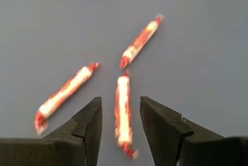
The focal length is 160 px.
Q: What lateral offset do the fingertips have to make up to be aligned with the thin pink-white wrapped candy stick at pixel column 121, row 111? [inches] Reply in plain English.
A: Measured left/right from the fingertips, the thin pink-white wrapped candy stick at pixel column 121, row 111 sits 0.2 inches to the right.
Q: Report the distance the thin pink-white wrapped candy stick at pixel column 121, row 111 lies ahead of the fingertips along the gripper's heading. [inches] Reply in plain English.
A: To be level with the thin pink-white wrapped candy stick at pixel column 121, row 111, the gripper must still advance 1.2 inches.
